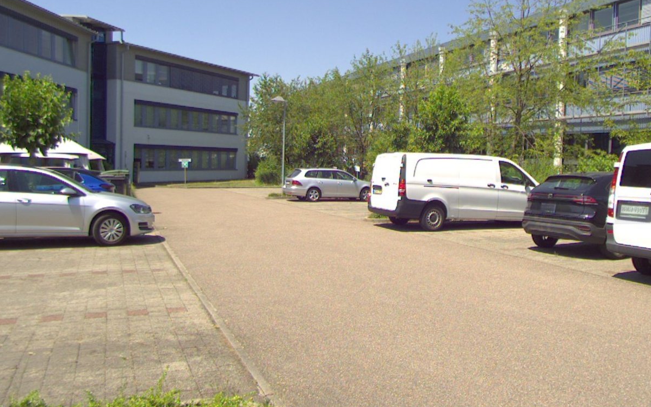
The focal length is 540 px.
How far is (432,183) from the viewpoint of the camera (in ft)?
43.0

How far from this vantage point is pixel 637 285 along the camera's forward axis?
271 inches

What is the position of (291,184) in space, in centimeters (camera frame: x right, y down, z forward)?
(-149, -82, 2353)

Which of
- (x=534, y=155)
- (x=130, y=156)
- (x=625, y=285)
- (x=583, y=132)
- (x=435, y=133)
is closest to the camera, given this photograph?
(x=625, y=285)

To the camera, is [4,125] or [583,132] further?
[583,132]

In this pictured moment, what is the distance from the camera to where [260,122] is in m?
39.1

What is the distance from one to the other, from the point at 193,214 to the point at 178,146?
100ft

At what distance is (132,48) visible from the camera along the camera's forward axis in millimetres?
39879

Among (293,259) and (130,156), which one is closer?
(293,259)

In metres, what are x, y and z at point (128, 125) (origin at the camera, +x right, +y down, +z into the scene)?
(-14.66, -5.61, 40.01)

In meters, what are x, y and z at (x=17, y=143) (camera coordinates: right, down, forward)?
(-6.80, -1.29, 12.01)

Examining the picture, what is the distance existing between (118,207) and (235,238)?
228cm

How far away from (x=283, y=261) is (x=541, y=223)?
475cm

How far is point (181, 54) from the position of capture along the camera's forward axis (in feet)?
142

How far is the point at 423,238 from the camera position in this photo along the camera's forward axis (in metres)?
11.0

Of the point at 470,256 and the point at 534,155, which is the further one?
the point at 534,155

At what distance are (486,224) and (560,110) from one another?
19.2m

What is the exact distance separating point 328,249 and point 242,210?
324 inches

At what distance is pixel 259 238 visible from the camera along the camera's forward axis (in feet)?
35.7

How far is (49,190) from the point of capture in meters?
9.83

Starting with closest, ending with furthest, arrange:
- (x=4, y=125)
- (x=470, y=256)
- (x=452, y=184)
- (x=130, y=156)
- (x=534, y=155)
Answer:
(x=470, y=256) < (x=4, y=125) < (x=452, y=184) < (x=534, y=155) < (x=130, y=156)

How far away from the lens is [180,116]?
45.9 m

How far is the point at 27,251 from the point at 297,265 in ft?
15.4
